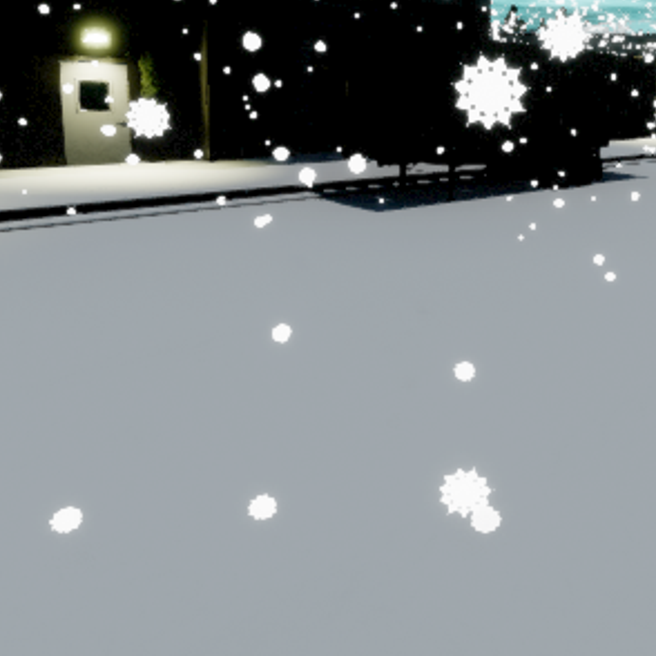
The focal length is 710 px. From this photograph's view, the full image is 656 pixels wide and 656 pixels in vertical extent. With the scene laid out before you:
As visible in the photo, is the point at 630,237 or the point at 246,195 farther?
the point at 246,195

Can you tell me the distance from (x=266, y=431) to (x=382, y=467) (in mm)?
1035

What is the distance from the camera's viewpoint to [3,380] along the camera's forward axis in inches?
272

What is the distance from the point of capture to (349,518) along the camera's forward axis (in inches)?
184

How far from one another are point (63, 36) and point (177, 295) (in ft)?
35.4

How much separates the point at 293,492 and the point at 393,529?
0.78 meters

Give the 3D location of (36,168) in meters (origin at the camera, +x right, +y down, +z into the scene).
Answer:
(-6.36, -3.75, 17.56)

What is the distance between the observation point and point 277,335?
514 cm

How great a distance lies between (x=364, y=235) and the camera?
12.3 metres

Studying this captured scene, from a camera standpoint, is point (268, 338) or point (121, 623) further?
point (268, 338)

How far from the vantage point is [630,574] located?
3986mm

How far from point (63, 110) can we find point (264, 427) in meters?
14.1

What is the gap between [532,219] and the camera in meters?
13.8

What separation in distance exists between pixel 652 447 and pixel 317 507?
2557mm

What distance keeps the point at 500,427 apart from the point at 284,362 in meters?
2.29

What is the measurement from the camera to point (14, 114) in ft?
55.7

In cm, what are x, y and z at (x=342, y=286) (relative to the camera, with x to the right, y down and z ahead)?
(25, -57, 945)

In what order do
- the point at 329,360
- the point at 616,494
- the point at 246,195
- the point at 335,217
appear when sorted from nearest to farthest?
1. the point at 616,494
2. the point at 329,360
3. the point at 335,217
4. the point at 246,195

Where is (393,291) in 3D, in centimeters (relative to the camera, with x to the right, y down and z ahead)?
(89, -50, 923)

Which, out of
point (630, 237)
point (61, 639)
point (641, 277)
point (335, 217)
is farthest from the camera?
point (335, 217)

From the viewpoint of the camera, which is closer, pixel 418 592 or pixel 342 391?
pixel 418 592

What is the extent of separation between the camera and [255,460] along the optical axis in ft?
17.7

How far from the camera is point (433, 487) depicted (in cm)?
496
